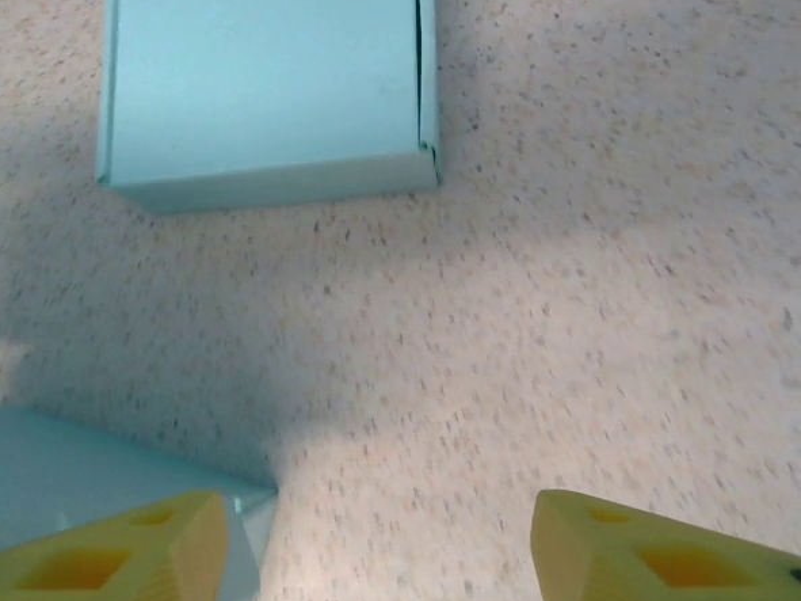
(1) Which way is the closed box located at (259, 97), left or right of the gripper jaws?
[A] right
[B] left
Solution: [B] left
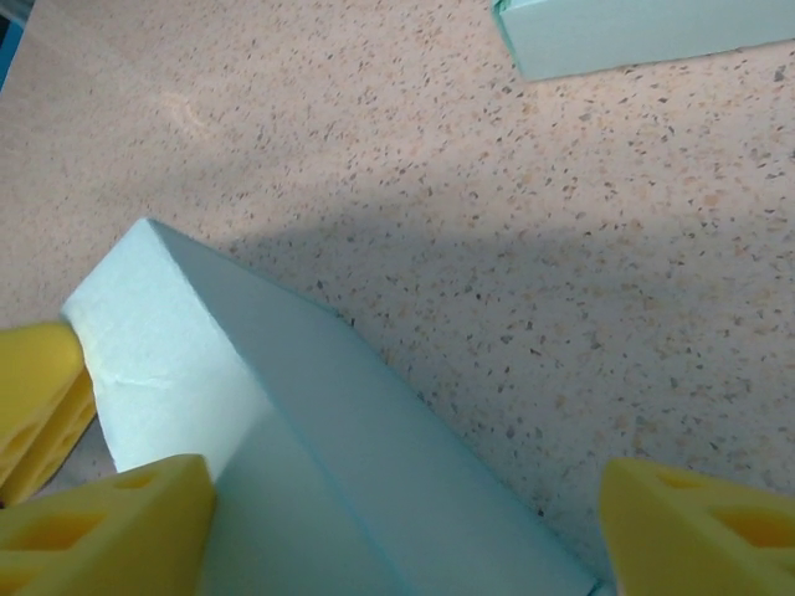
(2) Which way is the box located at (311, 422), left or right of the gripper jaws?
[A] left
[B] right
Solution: [A] left
